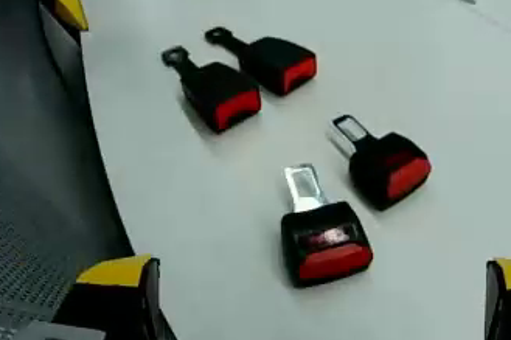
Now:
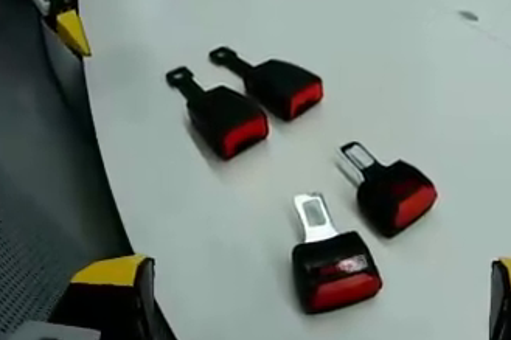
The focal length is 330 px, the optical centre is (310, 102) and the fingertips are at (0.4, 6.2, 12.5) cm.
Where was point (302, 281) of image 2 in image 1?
[291, 252]
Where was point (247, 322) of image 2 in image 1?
[237, 294]
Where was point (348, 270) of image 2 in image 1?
[337, 240]
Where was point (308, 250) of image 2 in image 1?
[297, 220]
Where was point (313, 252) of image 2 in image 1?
[302, 221]
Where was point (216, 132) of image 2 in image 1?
[209, 106]
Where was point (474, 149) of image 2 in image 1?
[469, 126]
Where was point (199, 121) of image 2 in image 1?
[193, 97]
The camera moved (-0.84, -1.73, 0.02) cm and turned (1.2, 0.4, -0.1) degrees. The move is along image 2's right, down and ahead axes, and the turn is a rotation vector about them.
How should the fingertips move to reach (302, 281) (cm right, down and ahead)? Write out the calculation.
Same point in image 1: (291, 252)
Lens distortion: too large to triangulate
Depth: about 18.9 cm
Right of the camera: about -0.5 cm
Down from the camera: about 11.4 cm
From the fingertips = (right, down, depth) - fingertips = (-0.5, 11.4, 18.9) - (0.4, 6.2, 12.5) = (-0.9, 5.2, 6.4) cm
Is that point where the fingertips would close? no
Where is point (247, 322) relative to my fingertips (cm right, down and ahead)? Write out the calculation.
Same point in image 1: (237, 294)
Lens distortion: too large to triangulate
Depth: about 18.0 cm
Right of the camera: about -4.1 cm
Down from the camera: about 14.5 cm
From the fingertips = (right, down, depth) - fingertips = (-4.1, 14.5, 18.0) - (0.4, 6.2, 12.5) = (-4.5, 8.3, 5.5) cm
Is that point where the fingertips would close? no
